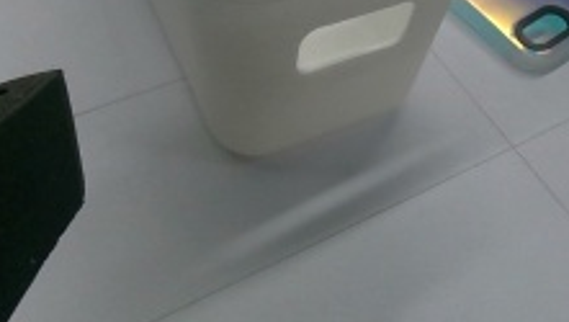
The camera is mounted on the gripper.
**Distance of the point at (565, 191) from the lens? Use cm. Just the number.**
22.0

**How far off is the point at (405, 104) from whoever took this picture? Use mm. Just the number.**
240

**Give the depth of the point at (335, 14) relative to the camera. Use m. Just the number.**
0.158

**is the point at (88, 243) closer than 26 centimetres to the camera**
yes

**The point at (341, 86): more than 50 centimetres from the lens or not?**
no

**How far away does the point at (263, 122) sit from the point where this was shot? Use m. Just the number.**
0.198

